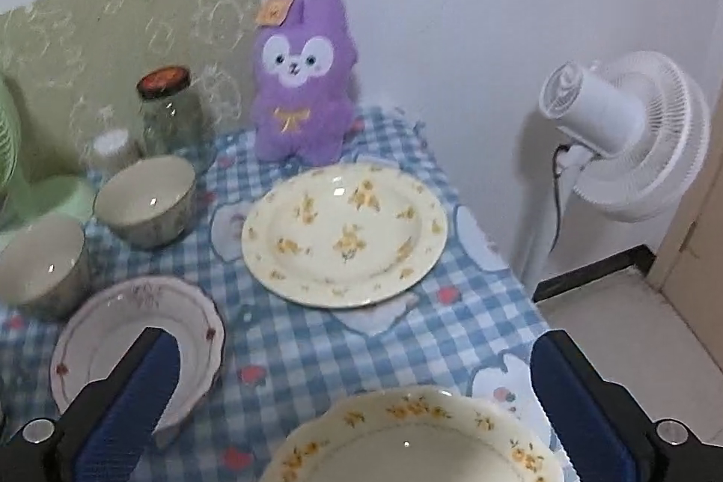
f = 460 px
### From the camera's view, which way should the purple plush toy not be slid if it is meant to get closer to the white floor fan sideways: left or right?
left

### In the picture, if the purple plush toy slid a little to the right, would the sideways gap between the purple plush toy and the white floor fan widen?
no

